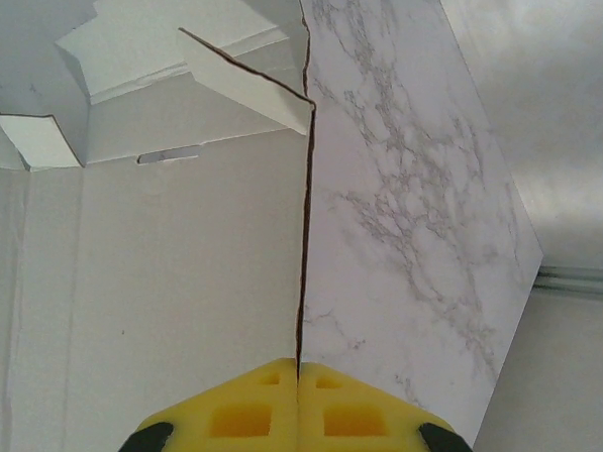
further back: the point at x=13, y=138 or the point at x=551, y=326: the point at x=551, y=326
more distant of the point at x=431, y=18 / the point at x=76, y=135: the point at x=431, y=18
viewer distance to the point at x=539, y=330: 61 centimeters
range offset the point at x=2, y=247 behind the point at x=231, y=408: 12 centimeters
